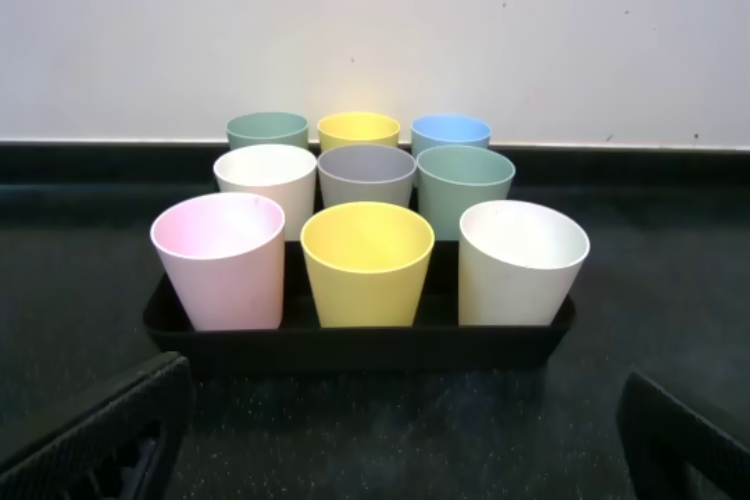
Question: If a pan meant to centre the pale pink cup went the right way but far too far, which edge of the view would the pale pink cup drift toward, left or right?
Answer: right

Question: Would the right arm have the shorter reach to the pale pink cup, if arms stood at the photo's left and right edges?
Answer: no

